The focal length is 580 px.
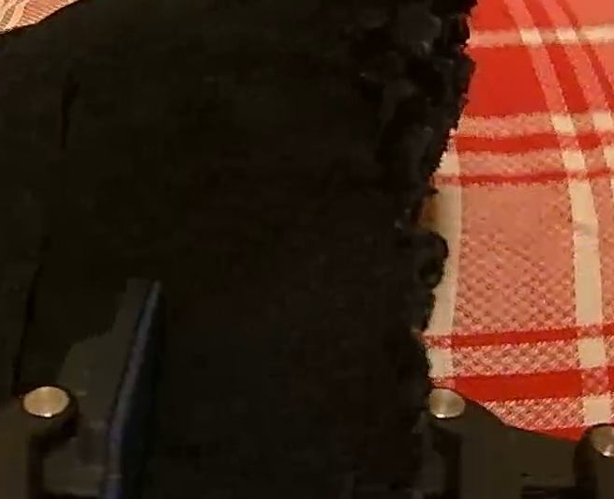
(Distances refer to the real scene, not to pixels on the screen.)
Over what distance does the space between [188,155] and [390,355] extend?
62 mm

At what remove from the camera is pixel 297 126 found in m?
0.122

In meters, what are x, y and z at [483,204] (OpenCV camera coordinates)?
(0.046, -0.010, 0.146)

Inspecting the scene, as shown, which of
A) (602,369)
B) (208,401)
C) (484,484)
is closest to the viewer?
(484,484)

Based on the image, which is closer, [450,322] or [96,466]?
[96,466]

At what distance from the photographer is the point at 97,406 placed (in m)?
0.081

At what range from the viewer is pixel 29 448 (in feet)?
0.227

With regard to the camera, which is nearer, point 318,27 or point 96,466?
point 96,466

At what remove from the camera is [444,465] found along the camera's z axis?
0.256 feet

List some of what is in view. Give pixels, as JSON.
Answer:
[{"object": "frayed hem", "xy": [429, 23]}]

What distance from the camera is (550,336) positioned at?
4.87 inches

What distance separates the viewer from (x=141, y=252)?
118 mm

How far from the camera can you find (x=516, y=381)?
0.119m

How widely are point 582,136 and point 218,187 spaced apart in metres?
0.106

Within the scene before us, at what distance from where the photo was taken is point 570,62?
0.552ft

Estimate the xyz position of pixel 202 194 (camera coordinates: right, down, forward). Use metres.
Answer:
(-0.022, -0.011, 0.120)

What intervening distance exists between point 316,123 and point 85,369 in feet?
0.226
